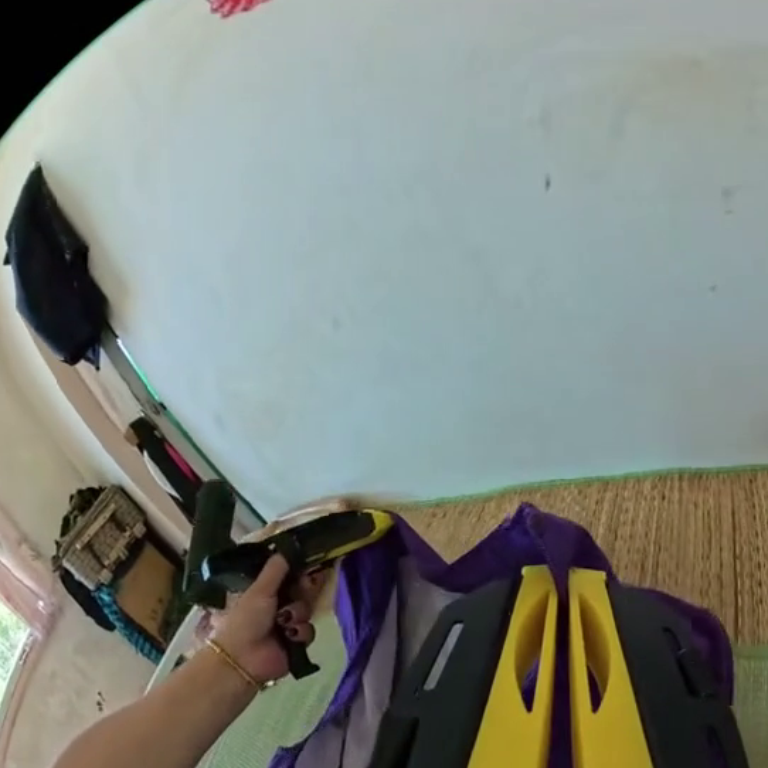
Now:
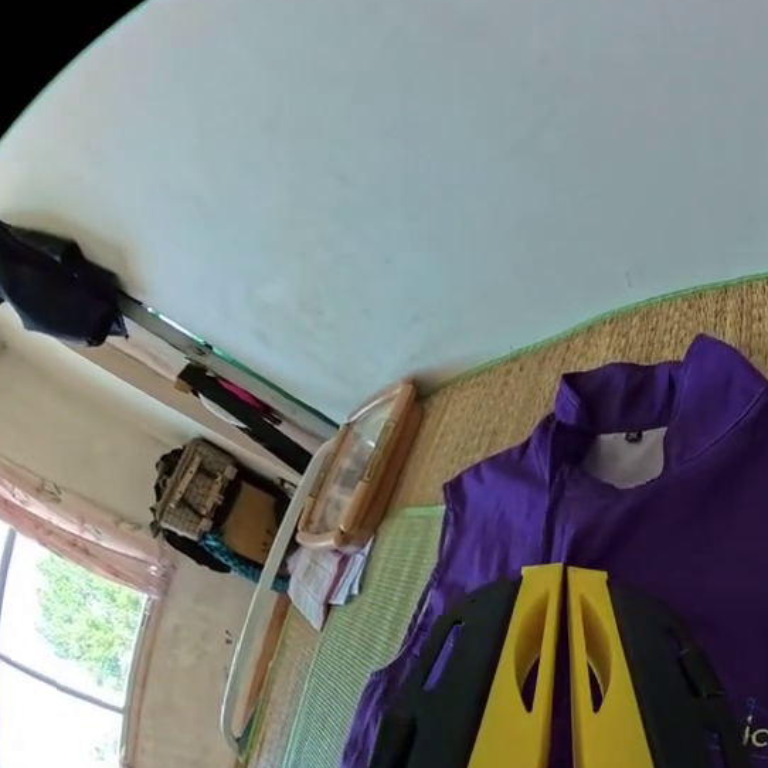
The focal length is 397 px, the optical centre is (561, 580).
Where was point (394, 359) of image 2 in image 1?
[331, 479]
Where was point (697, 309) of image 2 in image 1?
[584, 496]
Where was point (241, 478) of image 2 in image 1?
[147, 539]
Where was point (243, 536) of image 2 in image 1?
[135, 598]
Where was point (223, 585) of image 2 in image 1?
[103, 644]
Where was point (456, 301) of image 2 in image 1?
[400, 448]
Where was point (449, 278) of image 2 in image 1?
[399, 430]
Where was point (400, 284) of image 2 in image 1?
[356, 422]
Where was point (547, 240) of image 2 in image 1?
[482, 422]
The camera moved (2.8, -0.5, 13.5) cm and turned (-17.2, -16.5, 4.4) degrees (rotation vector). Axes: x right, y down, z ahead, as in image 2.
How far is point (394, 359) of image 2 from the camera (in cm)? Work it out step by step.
Match in image 1: (331, 479)
Lens distortion: too large to triangulate
Estimated depth ≈ 68.6 cm
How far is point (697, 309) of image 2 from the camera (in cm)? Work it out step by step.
Match in image 1: (584, 496)
Lens distortion: too large to triangulate
Estimated depth ≈ 37.2 cm
